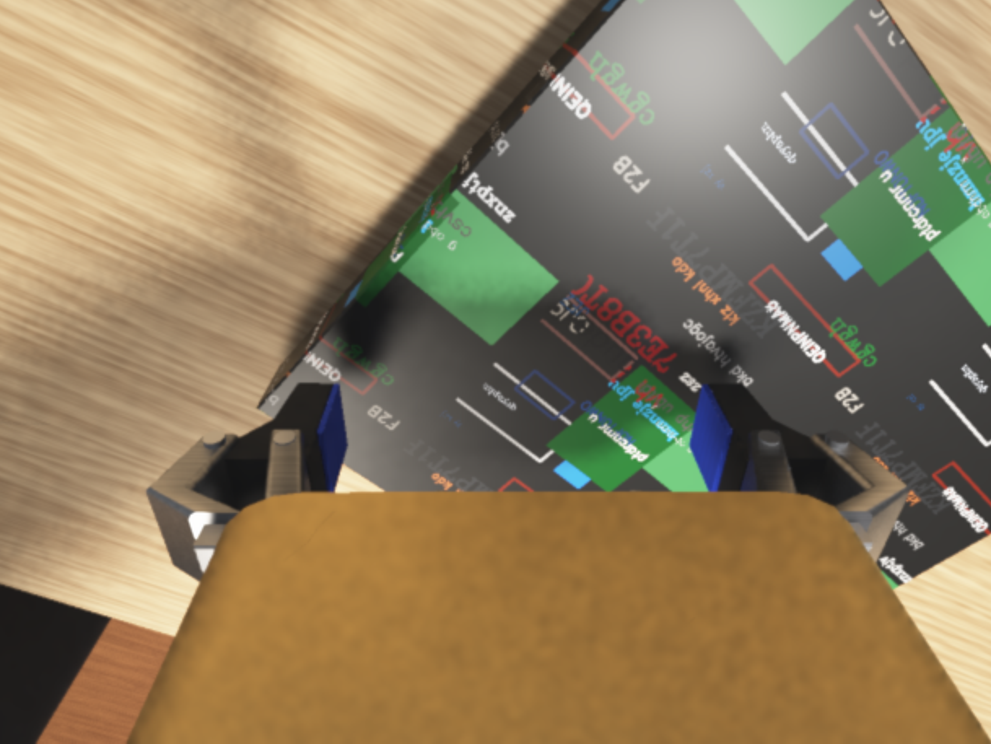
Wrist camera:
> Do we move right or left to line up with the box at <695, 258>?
Right
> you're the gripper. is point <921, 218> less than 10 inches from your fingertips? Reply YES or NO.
YES
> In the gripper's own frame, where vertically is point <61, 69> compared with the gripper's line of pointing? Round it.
Up: 3 inches
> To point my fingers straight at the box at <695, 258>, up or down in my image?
Up
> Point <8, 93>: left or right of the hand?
Left
